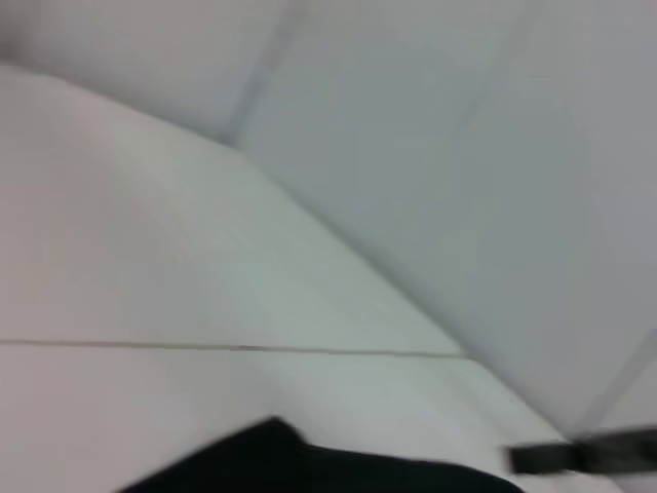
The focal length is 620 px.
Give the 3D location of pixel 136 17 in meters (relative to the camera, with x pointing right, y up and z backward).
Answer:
(-0.265, 0.332, -0.902)

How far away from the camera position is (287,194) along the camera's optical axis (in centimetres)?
106.2

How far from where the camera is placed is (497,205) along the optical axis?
0.874m

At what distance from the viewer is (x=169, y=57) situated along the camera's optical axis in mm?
976

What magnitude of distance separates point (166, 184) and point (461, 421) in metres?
0.431

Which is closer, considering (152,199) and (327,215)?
(152,199)

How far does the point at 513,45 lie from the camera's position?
0.874 m

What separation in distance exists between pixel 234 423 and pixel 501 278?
0.553 meters

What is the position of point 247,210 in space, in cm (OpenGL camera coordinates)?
(-10.1, 5.5, -85.7)

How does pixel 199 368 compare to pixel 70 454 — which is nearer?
pixel 70 454

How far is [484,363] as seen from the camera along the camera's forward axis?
2.858 feet

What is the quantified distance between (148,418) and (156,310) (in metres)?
0.125

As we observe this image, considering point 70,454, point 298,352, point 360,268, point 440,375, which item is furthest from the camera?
point 360,268

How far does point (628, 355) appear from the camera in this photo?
772mm

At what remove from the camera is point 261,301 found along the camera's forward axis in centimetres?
60.7

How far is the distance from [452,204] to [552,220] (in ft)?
0.465

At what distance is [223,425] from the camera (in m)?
0.399

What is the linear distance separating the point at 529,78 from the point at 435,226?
0.238 metres

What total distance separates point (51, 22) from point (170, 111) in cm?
24.6

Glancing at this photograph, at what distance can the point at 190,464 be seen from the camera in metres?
0.344

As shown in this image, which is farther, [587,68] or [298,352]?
[587,68]

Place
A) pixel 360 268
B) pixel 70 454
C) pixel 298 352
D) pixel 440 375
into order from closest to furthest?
pixel 70 454
pixel 298 352
pixel 440 375
pixel 360 268

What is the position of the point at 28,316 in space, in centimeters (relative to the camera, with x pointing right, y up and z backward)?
(-17.6, -4.0, -37.8)
